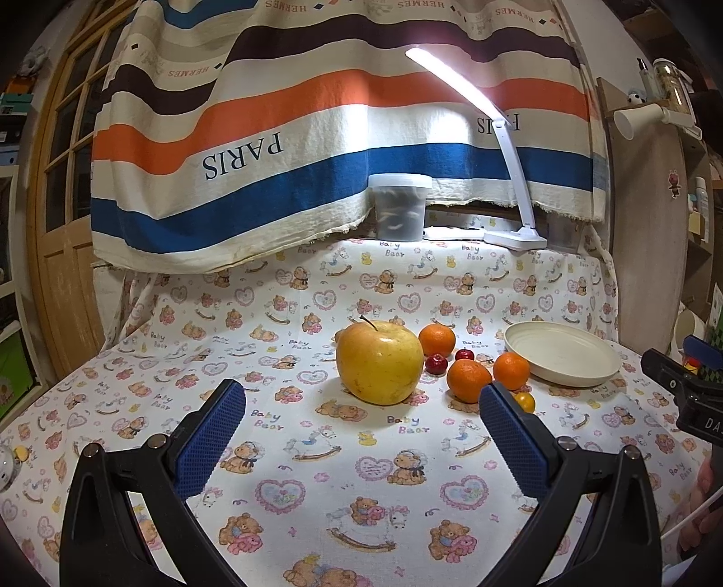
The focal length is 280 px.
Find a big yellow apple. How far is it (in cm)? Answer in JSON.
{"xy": [380, 357], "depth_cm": 24.5}
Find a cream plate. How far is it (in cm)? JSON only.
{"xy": [565, 355], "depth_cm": 32.3}
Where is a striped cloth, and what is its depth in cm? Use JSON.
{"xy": [247, 121], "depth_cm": 31.4}
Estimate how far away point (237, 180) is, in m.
0.339
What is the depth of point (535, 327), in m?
0.402
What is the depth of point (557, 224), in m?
0.432
